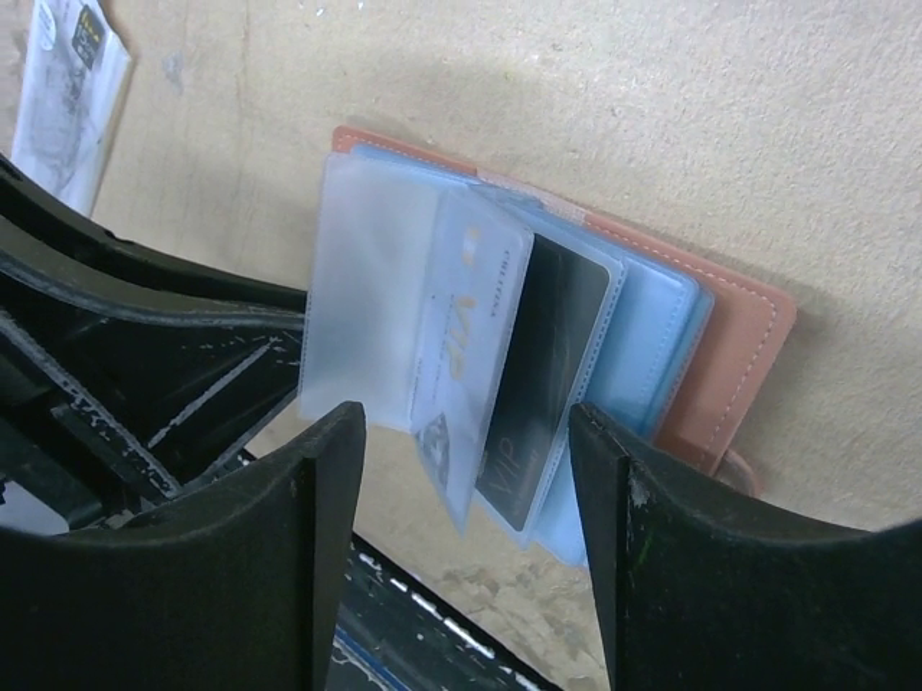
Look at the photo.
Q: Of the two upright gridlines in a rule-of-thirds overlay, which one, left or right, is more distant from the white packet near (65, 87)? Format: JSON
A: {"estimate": "right"}
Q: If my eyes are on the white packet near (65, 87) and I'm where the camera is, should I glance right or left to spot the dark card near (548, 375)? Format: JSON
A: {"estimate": "right"}
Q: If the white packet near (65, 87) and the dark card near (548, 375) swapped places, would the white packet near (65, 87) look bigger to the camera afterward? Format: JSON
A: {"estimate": "yes"}
